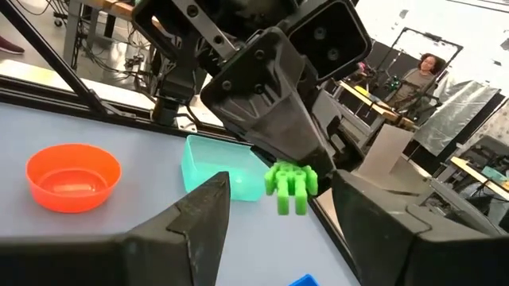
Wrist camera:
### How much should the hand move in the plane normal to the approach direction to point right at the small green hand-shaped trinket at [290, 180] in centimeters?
Right: 0.5 centimeters, up: 0.1 centimeters.

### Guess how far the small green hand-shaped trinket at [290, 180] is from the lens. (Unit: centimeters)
~11.1 centimeters.

